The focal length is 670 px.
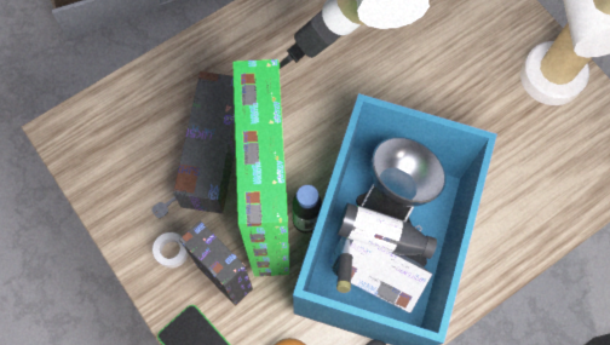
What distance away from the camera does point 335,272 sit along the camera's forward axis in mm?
925

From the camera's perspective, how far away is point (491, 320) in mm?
1773

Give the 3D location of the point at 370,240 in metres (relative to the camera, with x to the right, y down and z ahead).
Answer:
(0.089, 0.091, 0.890)

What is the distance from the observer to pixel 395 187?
0.987 meters

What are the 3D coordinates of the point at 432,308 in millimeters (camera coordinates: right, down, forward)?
(183, 194, 943)

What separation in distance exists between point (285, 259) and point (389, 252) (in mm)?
146

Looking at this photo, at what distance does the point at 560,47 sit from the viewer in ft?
3.404

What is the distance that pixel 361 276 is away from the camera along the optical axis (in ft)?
3.046

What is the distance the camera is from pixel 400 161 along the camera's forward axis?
100.8 cm

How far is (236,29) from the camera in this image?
46.25 inches

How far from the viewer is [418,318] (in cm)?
100.3

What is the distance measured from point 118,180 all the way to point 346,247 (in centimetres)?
40.3

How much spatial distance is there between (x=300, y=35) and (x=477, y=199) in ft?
1.055

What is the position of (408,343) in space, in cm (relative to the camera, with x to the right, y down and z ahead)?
(14.5, 23.9, 91.8)

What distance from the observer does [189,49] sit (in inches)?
45.69
